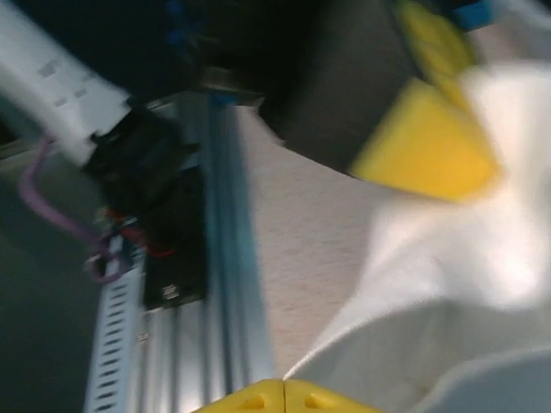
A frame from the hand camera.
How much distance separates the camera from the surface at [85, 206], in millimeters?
592
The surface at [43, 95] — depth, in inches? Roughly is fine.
15
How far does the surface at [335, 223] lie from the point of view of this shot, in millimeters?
451
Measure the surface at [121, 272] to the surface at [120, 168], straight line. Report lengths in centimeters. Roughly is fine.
15
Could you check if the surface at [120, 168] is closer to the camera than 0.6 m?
yep
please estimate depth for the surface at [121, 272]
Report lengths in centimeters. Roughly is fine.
48
